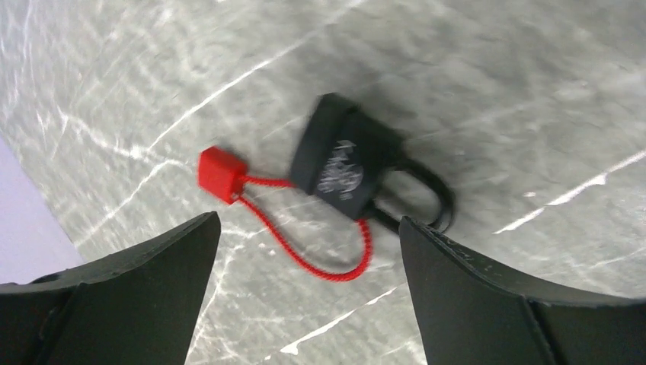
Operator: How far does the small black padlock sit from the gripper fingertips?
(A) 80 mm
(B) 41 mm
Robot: (B) 41 mm
